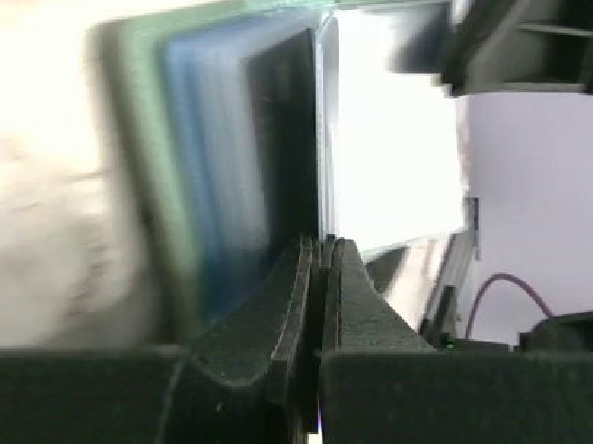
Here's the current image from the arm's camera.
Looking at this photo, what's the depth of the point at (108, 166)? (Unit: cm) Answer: 11.8 cm
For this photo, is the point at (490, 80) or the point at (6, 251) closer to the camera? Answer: the point at (6, 251)
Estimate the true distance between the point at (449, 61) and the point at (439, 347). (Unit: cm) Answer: 36.2 cm
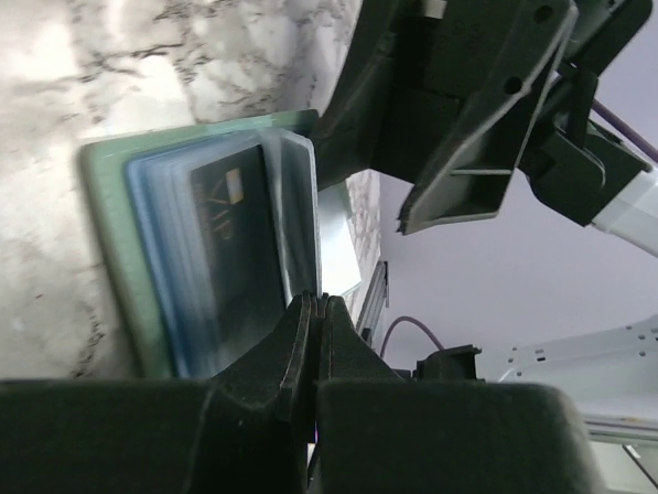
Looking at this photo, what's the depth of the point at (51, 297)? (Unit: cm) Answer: 9.8 cm
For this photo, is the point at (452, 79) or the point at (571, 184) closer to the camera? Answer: the point at (452, 79)
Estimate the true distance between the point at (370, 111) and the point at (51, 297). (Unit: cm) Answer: 17.6 cm
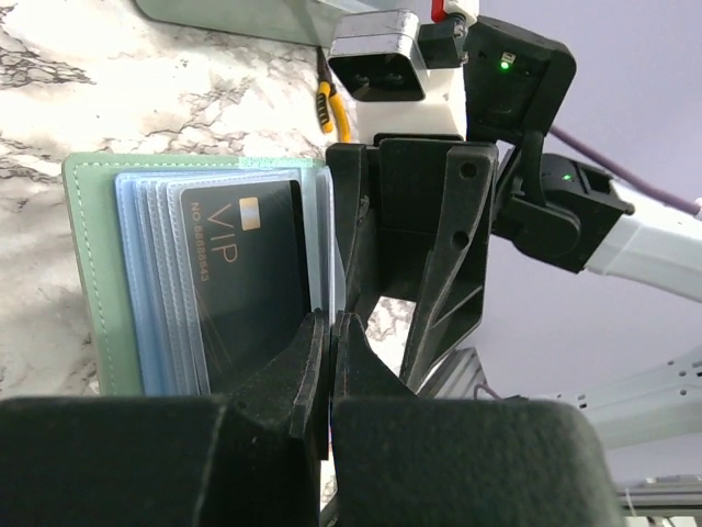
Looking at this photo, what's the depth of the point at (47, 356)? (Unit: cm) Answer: 23.2 cm
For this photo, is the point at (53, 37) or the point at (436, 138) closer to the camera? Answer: the point at (436, 138)
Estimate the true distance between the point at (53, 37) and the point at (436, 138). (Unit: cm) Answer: 26.8 cm
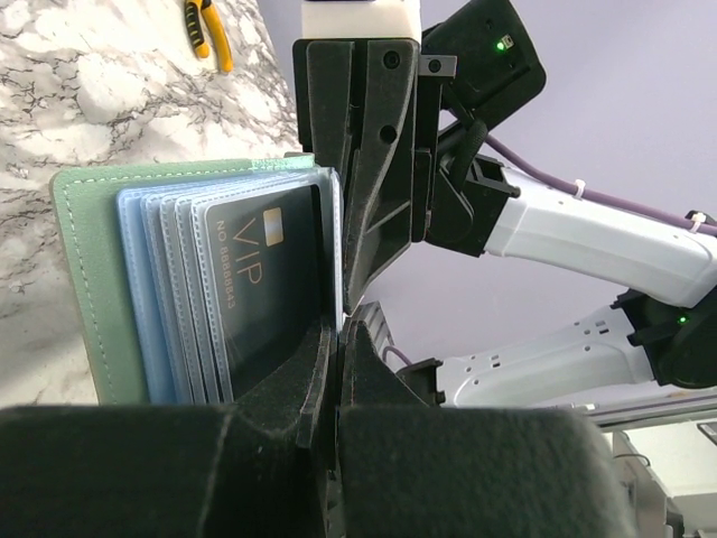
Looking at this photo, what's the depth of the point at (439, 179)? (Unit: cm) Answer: 28.7 cm
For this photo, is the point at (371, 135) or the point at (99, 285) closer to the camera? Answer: the point at (99, 285)
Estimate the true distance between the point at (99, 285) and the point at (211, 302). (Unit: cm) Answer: 2.9 cm
